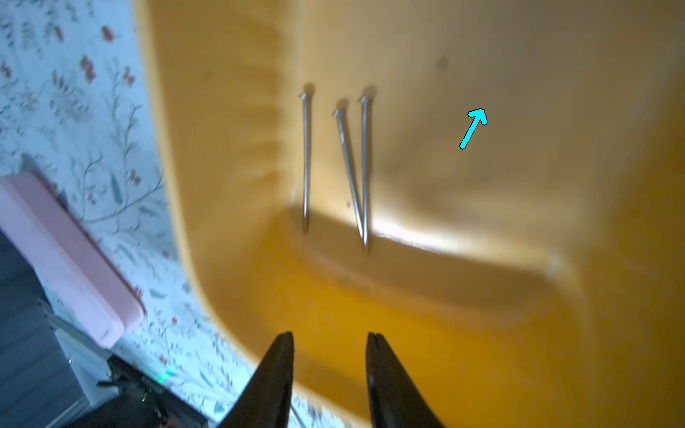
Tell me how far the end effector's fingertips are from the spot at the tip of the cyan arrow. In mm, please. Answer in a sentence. The spot at the tip of the cyan arrow sits 105 millimetres from the gripper's fingertips.
